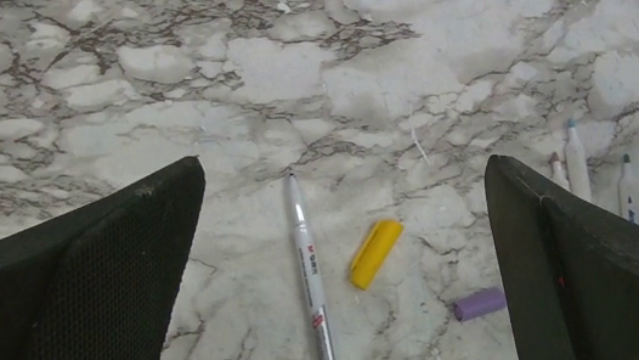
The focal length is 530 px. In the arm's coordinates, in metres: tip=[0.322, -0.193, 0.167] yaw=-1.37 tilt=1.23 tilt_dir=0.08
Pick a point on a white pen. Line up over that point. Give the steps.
White pen: pixel (301, 230)
Spot straight below the gripper: (262, 225)
Error right in the image ≈ 0.021 m
Error up in the image ≈ -0.002 m
Image right, in the arm's axes = (cos(yaw), sin(yaw)) = (cos(-1.37), sin(-1.37)) = (0.199, -0.980)
Image up, in the arm's axes = (-sin(yaw), cos(yaw)) = (0.980, 0.199)
Move = error right · image right + error up · image up = 0.021 · (0.199, -0.980) + (-0.002) · (0.980, 0.199) = (0.002, -0.021) m
Goal = tip + move = (0.322, -0.193) + (0.002, -0.021) = (0.324, -0.214) m
Distance to move = √(0.002² + (-0.021)²) = 0.021 m
Lined up to begin with (within 0.02 m)? 0.021 ≥ 0.02, so no
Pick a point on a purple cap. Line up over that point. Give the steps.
Purple cap: pixel (484, 302)
Spot straight below the gripper: (262, 225)
Error right in the image ≈ 0.129 m
Error up in the image ≈ -0.041 m
Image right, in the arm's axes = (cos(yaw), sin(yaw)) = (cos(-1.37), sin(-1.37)) = (0.199, -0.980)
Image up, in the arm's axes = (-sin(yaw), cos(yaw)) = (0.980, 0.199)
Move = error right · image right + error up · image up = 0.129 · (0.199, -0.980) + (-0.041) · (0.980, 0.199) = (-0.015, -0.135) m
Goal = tip + move = (0.322, -0.193) + (-0.015, -0.135) = (0.307, -0.328) m
Distance to move = √((-0.015)² + (-0.135)²) = 0.136 m
Lined up to begin with (within 0.02 m)? 0.136 ≥ 0.02, so no
